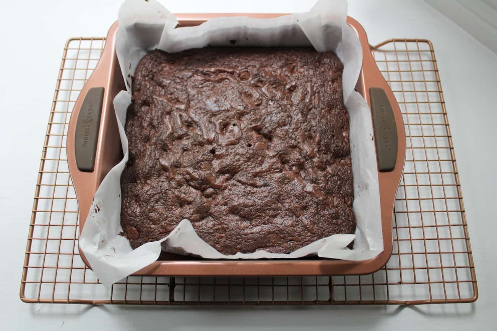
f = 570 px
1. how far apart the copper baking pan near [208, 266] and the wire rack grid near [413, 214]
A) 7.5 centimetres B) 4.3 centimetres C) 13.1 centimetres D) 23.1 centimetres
D
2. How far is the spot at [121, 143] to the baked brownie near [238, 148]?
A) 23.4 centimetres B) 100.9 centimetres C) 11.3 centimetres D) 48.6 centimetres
C
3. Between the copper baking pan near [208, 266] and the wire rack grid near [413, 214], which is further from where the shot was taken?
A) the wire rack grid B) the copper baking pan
A
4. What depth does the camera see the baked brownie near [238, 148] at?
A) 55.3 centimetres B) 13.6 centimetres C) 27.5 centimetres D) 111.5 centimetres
A
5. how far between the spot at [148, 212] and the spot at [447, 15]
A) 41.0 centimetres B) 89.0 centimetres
A
